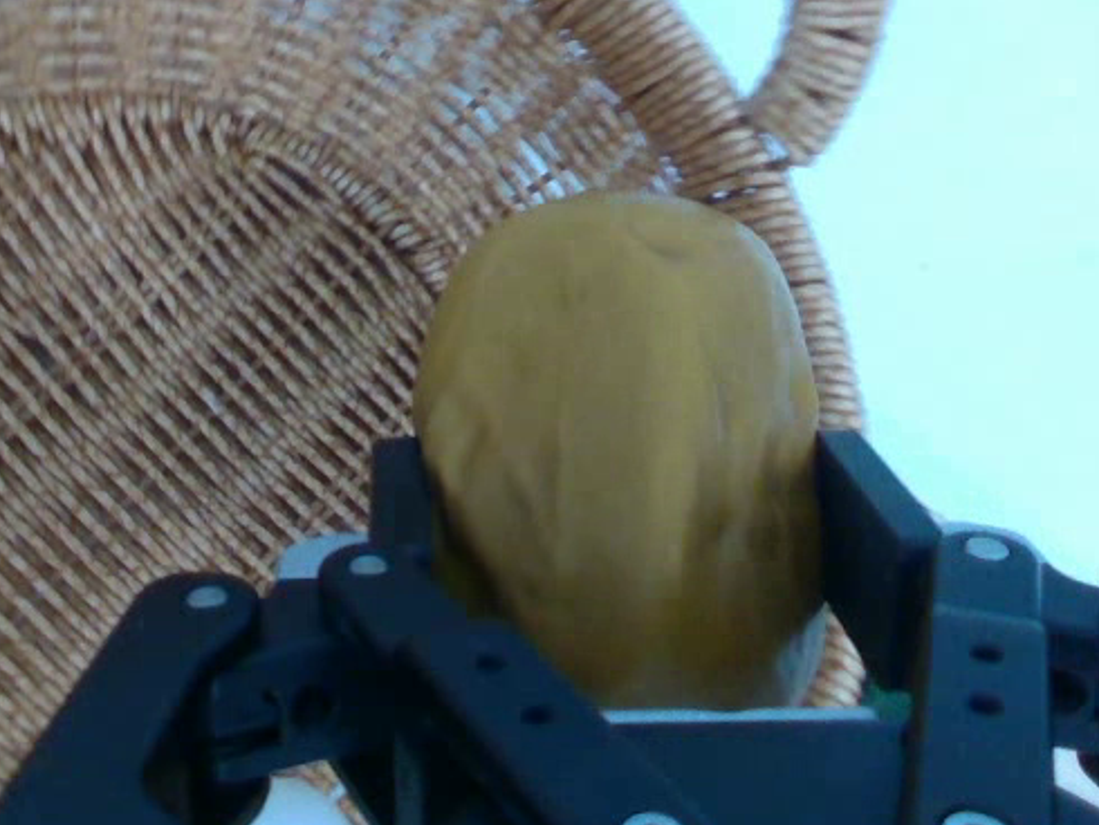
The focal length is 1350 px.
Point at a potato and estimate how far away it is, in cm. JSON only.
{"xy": [617, 449], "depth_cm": 16.5}
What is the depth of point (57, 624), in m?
0.281
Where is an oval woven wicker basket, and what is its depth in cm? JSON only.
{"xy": [16, 373], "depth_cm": 29.0}
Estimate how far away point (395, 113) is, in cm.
31.4
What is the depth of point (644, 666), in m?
0.162
